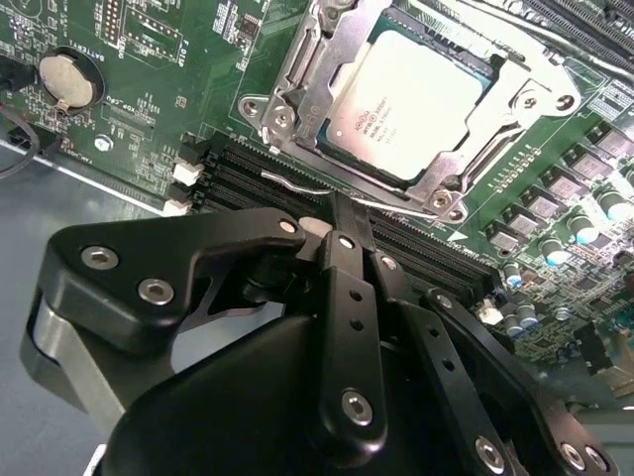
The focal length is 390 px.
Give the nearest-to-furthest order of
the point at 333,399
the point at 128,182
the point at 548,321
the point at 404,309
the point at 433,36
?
the point at 333,399 < the point at 404,309 < the point at 433,36 < the point at 128,182 < the point at 548,321

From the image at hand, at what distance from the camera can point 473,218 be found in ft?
0.554

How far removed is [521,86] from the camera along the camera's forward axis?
0.127 meters

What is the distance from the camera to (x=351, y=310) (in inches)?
3.40

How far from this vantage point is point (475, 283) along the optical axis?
18.8 centimetres

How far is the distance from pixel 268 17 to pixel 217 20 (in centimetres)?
1.8

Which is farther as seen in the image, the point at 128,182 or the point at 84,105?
the point at 128,182

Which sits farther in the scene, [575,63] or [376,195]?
[376,195]

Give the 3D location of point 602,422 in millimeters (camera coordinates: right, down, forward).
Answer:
(128, 83, 173)

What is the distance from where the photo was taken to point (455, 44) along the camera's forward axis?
124mm

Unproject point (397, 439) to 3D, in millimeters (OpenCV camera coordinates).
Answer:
(15, 36, 69)

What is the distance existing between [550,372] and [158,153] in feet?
0.792

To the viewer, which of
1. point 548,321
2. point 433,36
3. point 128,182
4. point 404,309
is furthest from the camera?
point 548,321

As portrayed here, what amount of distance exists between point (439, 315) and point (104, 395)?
84mm

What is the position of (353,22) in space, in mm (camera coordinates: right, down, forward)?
(12, -66, 120)

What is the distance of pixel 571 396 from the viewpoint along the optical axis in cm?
20.9

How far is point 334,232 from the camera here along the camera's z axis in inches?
4.74

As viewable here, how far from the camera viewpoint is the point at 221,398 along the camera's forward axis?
0.063 metres

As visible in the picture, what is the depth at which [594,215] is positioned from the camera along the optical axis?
160 mm

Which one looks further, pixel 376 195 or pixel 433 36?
pixel 376 195

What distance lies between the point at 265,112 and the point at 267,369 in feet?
0.337

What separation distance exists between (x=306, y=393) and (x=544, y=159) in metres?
0.131

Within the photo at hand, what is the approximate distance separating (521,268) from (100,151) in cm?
20.0
